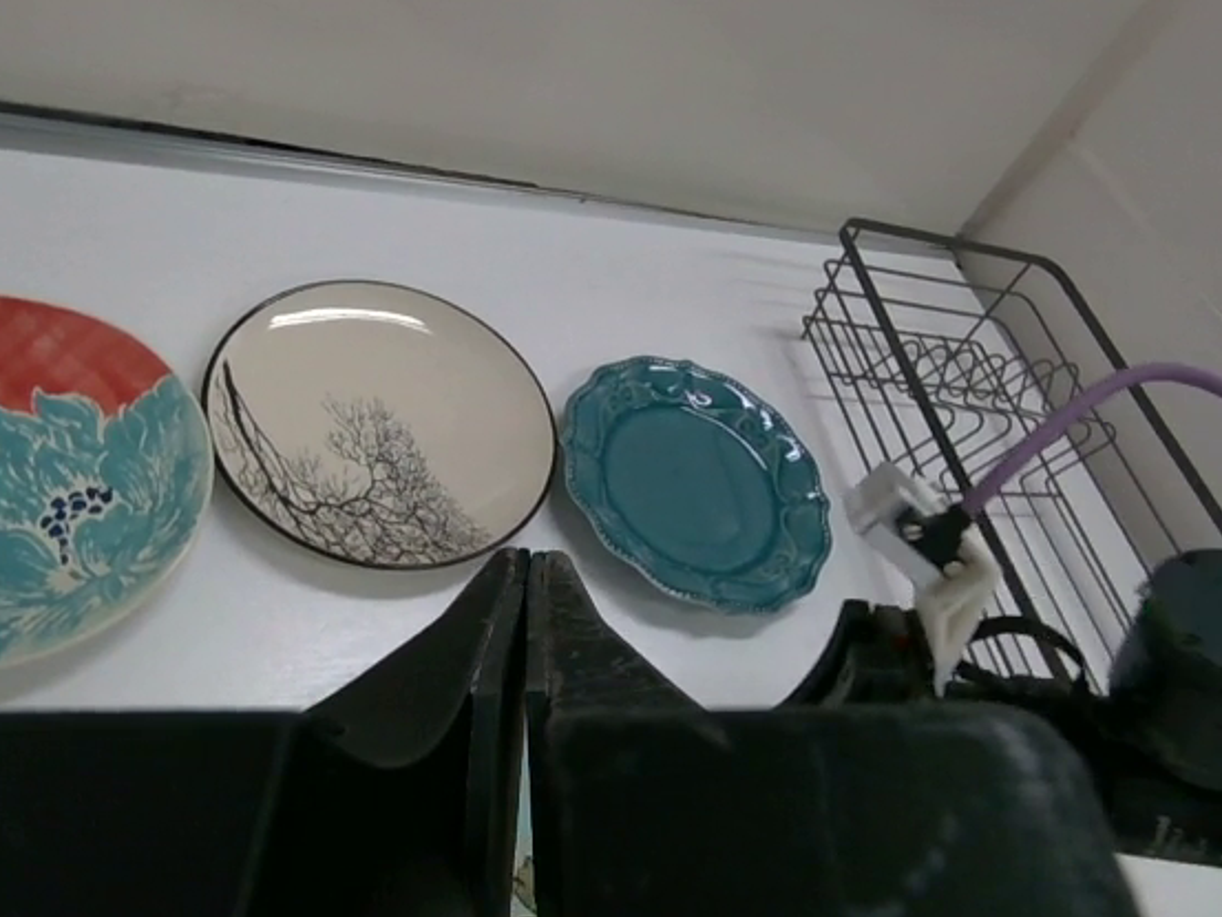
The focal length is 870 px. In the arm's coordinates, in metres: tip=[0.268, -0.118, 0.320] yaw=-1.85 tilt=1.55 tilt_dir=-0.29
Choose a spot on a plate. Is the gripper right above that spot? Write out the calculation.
Plate: at (32, 451)
Where the gripper would land: (307, 908)
Error right in the image ≈ -0.176 m
Error up in the image ≈ 0.203 m
Image right, in the arm's axes = (cos(yaw), sin(yaw)) = (cos(-1.85), sin(-1.85)) = (-0.276, -0.961)
Image up, in the arm's axes = (-sin(yaw), cos(yaw)) = (0.961, -0.276)
Move = error right * image right + error up * image up = -0.176 * (-0.276, -0.961) + 0.203 * (0.961, -0.276) = (0.244, 0.113) m
Target = tip + move = (0.268, -0.118) + (0.244, 0.113) = (0.512, -0.005) m
Length of the move = sqrt(0.244^2 + 0.113^2) = 0.269 m
Lined up (within 0.02 m)? 0.269 >= 0.02, so no
